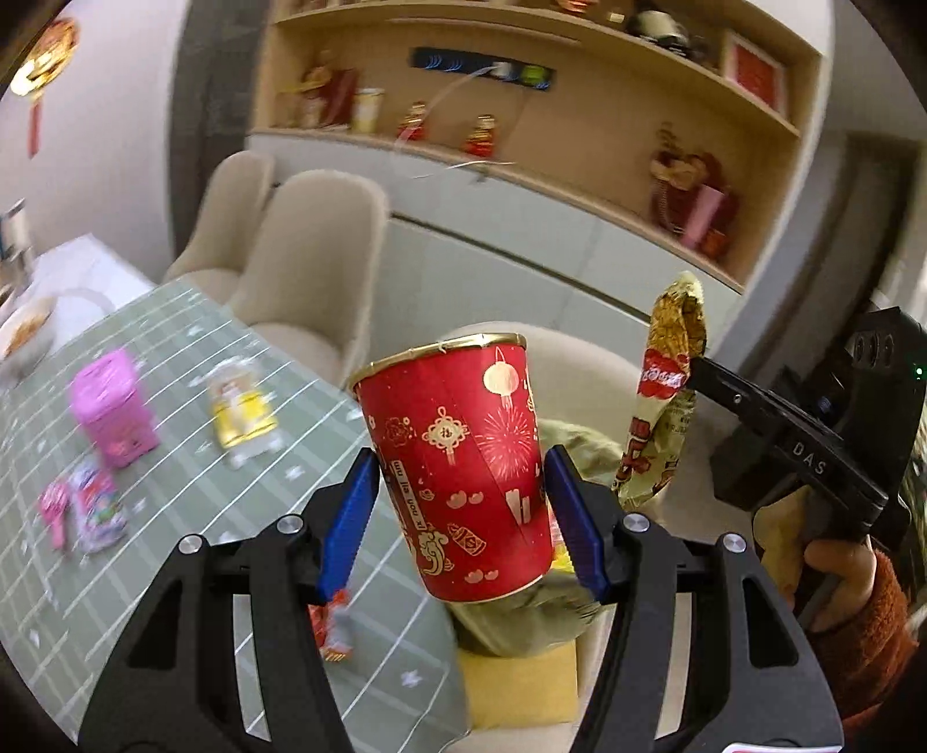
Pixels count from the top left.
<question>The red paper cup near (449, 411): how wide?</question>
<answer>About 1.9 in.</answer>
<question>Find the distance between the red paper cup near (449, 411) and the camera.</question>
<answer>The camera is 3.8 in from the red paper cup near (449, 411).</answer>
